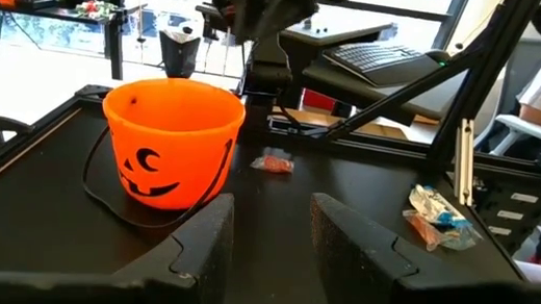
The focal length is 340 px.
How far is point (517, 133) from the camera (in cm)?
141.9
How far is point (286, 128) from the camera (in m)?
0.686
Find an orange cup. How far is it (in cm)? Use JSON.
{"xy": [175, 117], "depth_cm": 51.7}
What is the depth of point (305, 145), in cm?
65.5
